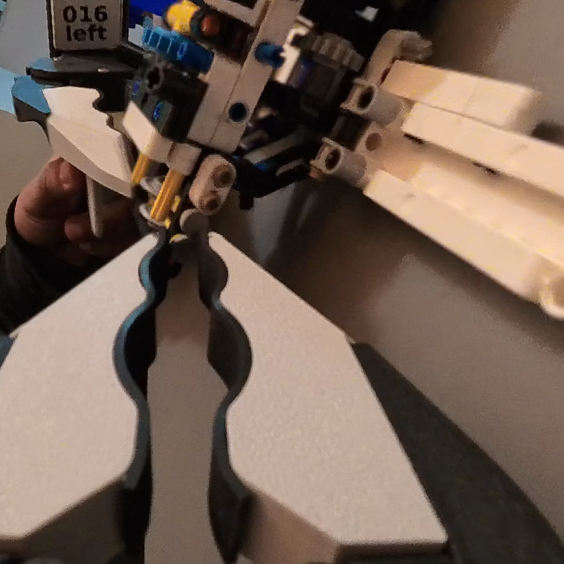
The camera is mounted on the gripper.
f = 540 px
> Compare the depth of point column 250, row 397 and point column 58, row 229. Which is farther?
point column 58, row 229
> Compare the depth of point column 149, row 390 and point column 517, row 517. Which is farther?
point column 149, row 390
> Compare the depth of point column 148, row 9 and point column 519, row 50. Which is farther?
point column 148, row 9
